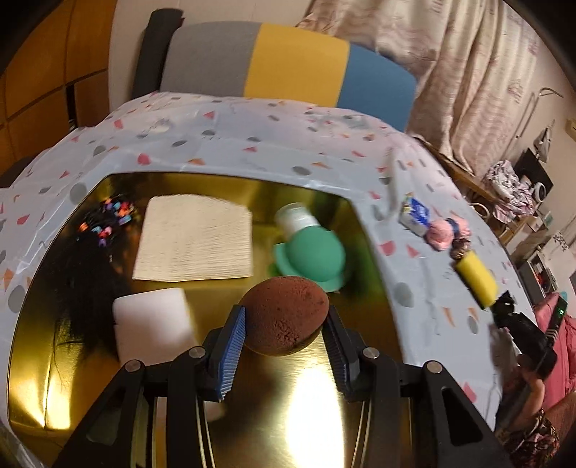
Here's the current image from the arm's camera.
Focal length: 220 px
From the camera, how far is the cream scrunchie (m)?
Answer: The camera can't see the cream scrunchie from here.
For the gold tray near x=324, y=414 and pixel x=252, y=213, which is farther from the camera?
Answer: Pixel x=252, y=213 sits farther back.
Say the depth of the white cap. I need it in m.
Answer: Around 0.206 m.
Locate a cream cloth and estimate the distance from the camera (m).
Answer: x=196, y=243, 0.177 m
